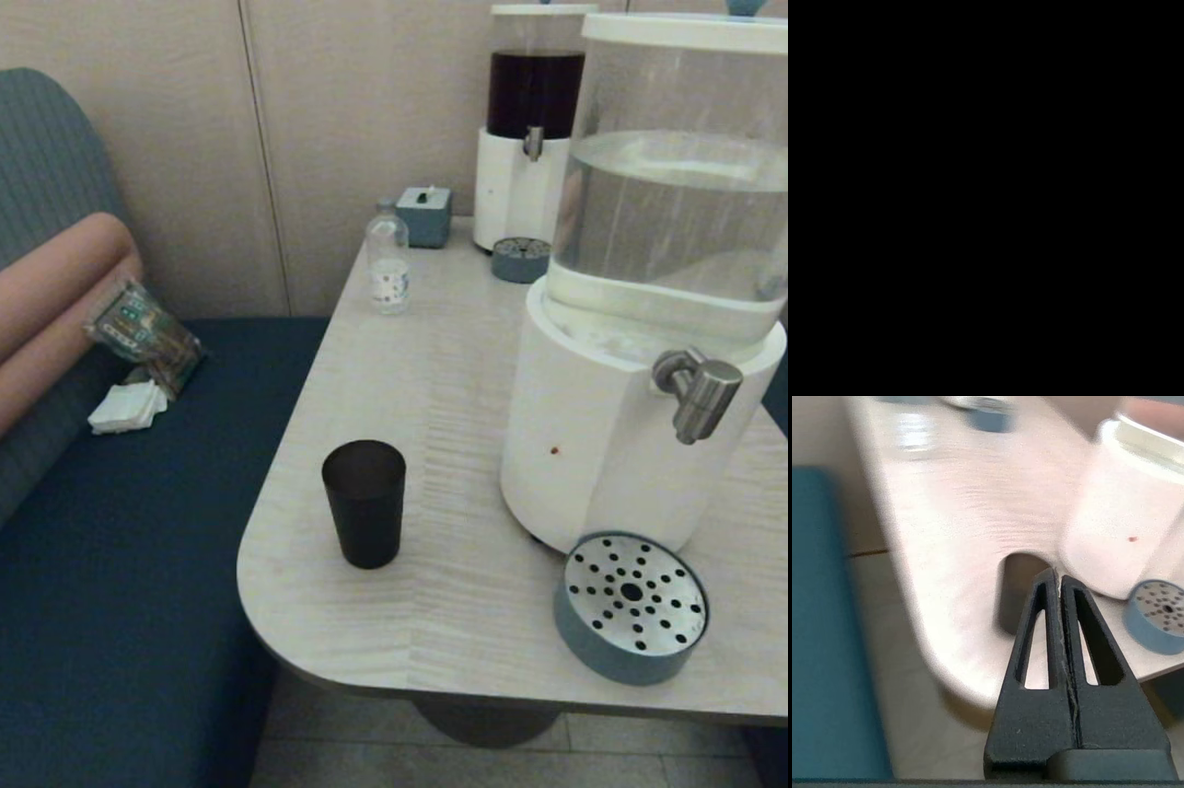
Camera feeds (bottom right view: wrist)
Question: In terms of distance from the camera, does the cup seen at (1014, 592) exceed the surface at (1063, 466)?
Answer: no

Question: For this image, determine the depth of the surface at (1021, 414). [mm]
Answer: 1180 millimeters

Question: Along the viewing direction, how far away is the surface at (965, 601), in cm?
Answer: 56.9 centimeters

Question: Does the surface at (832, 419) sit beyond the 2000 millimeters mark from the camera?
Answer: no

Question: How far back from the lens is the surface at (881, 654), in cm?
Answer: 130.2 centimeters

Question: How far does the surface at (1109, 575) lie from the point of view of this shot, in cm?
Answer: 58.4 centimeters

